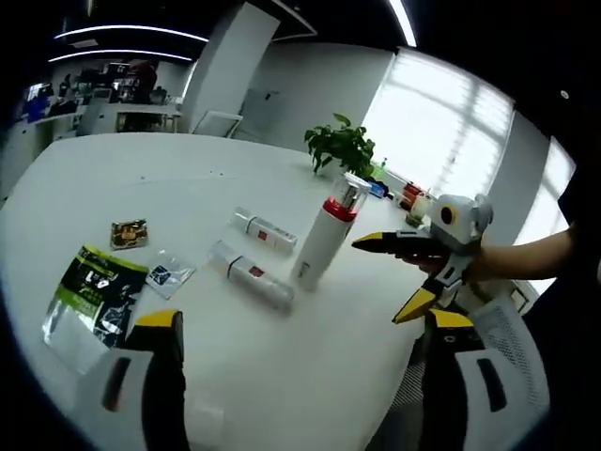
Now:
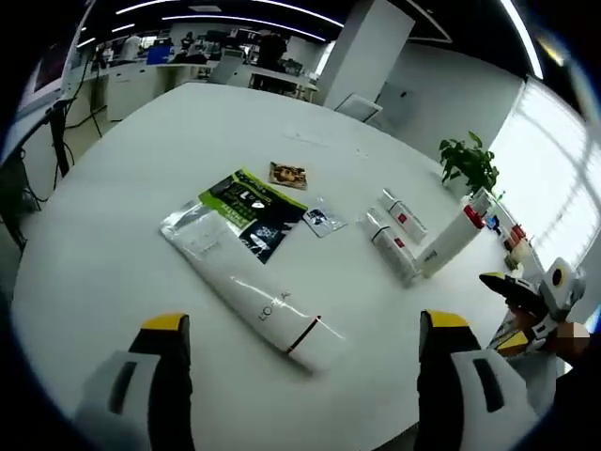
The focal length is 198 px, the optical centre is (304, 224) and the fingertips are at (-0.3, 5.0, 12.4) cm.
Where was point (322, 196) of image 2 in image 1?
[163, 247]
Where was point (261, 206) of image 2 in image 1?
[105, 284]
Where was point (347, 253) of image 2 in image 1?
[202, 304]
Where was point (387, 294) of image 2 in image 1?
[262, 332]
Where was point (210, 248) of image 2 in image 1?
[75, 351]
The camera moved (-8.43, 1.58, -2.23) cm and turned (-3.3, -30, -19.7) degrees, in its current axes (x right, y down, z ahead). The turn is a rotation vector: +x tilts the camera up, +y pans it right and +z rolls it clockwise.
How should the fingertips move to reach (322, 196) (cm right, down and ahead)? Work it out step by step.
Match in image 1: (163, 247)
Lens distortion: too large to triangulate
Depth by eye ≈ 31.9 cm
Right of the camera = (x - centre x) × depth / focal length = (322 - 304) × 31.9 / 198 = 2.9 cm
Down from the camera = (y - centre y) × depth / focal length = (196 - 224) × 31.9 / 198 = -4.5 cm
From the fingertips = (right, down, depth) - fingertips = (2.9, -4.5, 31.9) - (-0.3, 5.0, 12.4) = (3.2, -9.5, 19.5) cm
Between the fingers? no
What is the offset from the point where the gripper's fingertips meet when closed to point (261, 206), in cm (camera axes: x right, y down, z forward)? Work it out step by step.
Match in image 1: (105, 284)
Lens distortion: too large to triangulate
Depth by eye ≈ 25.2 cm
Right of the camera = (x - centre x) × depth / focal length = (261 - 304) × 25.2 / 198 = -5.5 cm
Down from the camera = (y - centre y) × depth / focal length = (206 - 224) × 25.2 / 198 = -2.3 cm
From the fingertips = (right, down, depth) - fingertips = (-5.5, -2.3, 25.2) - (-0.3, 5.0, 12.4) = (-5.2, -7.3, 12.8) cm
Between the fingers? no
